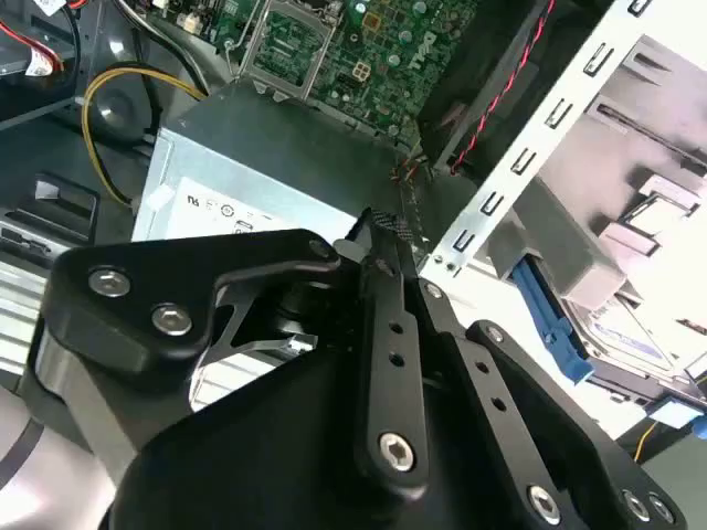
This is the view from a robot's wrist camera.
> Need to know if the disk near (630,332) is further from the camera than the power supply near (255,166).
Yep
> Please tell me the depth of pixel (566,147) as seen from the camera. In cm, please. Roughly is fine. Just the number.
34
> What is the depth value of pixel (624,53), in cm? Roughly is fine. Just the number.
16
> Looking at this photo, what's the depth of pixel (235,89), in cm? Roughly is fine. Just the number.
28
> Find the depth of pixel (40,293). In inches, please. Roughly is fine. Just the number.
18
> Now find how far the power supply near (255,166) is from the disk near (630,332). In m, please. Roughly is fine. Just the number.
0.29
